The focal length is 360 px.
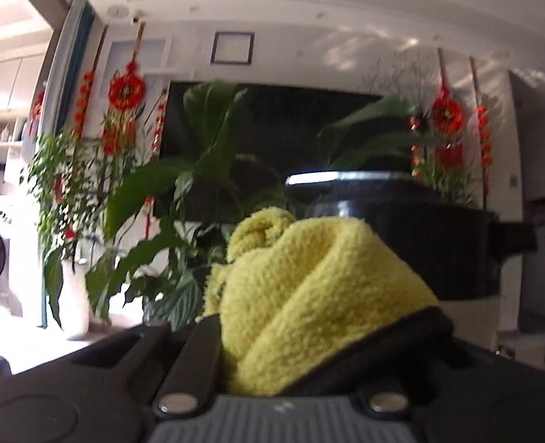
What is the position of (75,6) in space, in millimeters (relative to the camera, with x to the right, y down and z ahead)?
(-1703, -1822, 2324)

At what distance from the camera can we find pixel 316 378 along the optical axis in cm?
7.0

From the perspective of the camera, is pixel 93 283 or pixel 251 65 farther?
pixel 251 65

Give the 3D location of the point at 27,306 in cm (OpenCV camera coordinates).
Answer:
(-189.5, 65.5, 225.1)

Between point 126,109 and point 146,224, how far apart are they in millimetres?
879

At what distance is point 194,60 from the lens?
248.5 centimetres

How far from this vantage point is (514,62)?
2.459m

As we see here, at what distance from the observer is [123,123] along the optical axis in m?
2.350

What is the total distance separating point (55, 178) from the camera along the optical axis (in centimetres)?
209.0

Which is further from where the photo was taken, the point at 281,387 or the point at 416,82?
the point at 416,82

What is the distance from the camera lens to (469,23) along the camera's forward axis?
2227 mm

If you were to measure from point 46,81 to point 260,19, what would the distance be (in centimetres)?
184.6

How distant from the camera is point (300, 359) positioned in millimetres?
72

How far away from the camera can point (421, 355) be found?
0.072m

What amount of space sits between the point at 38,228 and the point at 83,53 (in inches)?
59.43

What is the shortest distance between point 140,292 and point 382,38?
275.3 cm

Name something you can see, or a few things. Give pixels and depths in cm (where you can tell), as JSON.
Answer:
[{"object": "black lid", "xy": [378, 188]}, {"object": "folded yellow cloth", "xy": [309, 294], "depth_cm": 7.2}]

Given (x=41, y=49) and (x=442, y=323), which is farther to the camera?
(x=41, y=49)
